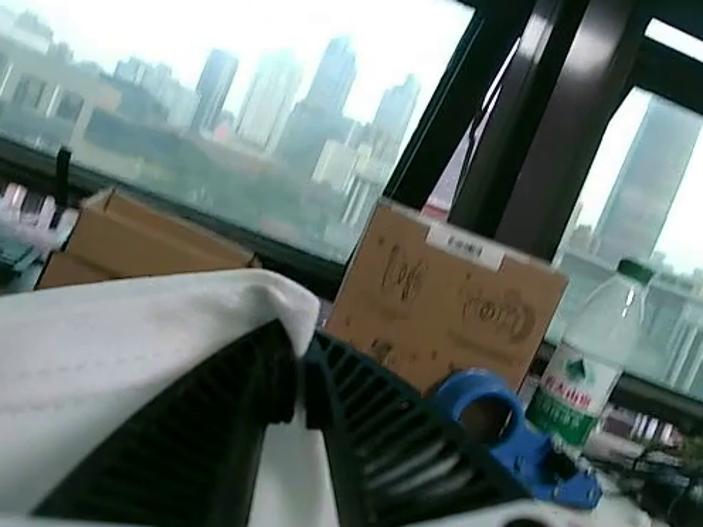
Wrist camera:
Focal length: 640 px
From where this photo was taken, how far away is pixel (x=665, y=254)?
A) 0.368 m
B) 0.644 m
B
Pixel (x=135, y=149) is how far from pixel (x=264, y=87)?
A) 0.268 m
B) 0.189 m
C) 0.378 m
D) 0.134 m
D
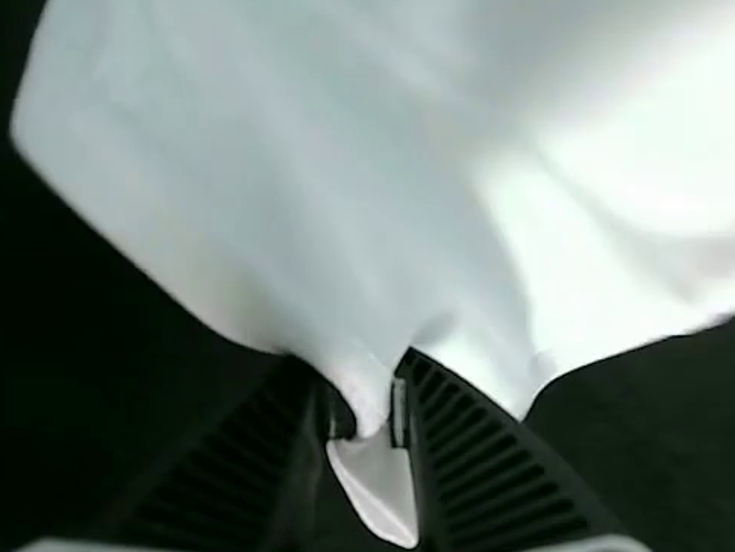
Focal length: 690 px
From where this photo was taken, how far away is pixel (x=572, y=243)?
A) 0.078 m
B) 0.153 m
B
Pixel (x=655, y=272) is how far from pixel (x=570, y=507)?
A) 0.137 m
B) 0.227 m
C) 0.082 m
C
